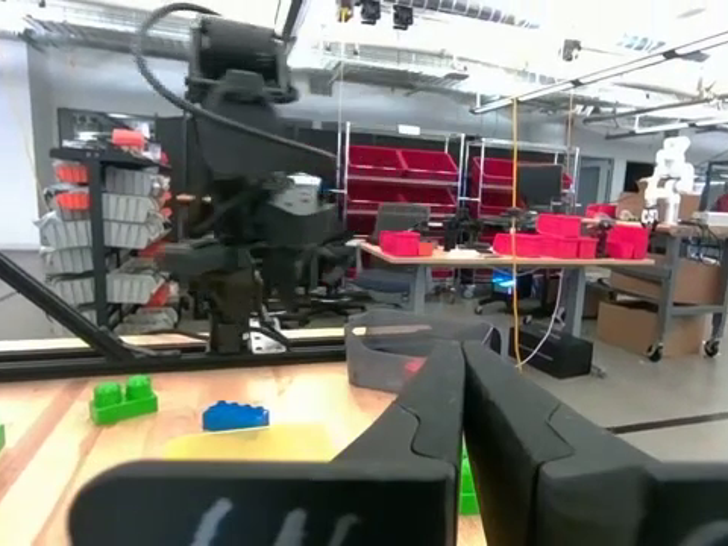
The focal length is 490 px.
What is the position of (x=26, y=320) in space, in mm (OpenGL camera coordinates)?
(-2151, -308, -3332)

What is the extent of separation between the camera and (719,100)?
15.645 ft

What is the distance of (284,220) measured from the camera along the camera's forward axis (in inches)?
17.19

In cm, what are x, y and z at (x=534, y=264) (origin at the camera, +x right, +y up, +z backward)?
(94.4, 4.6, -263.5)

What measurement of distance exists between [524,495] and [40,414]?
65.1 cm

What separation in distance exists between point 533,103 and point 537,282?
2.366 metres

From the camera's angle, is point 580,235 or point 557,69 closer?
point 580,235

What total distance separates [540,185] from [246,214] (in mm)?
3744

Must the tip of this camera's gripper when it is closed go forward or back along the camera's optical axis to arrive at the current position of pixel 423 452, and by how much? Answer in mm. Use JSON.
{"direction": "back", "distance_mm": 49}

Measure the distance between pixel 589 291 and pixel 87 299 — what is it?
11.207 feet

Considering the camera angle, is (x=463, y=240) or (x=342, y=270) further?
(x=342, y=270)

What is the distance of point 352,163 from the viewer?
3848 millimetres

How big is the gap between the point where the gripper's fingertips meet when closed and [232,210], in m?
0.371

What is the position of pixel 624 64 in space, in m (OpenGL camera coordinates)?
(2.457, 1.973, -4.409)

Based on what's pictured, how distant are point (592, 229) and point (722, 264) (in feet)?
4.111

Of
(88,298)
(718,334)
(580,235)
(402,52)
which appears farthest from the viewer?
(402,52)

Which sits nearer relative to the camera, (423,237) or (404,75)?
(423,237)

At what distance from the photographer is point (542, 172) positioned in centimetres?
380.1

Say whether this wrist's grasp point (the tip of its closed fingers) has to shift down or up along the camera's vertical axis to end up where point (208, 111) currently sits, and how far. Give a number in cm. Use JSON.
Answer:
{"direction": "up", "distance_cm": 13.3}

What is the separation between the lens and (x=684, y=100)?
15.870 ft

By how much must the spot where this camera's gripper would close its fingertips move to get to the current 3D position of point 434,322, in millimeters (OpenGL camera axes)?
(88, -57, -640)

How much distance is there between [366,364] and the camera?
66.2 cm

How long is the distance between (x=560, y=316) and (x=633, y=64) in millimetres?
2854

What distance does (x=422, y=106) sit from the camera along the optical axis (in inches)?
199.24

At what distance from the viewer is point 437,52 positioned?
461.2cm

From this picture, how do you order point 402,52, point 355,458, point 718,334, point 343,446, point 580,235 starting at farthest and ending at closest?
point 402,52, point 718,334, point 580,235, point 343,446, point 355,458

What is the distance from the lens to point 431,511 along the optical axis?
3.5 cm
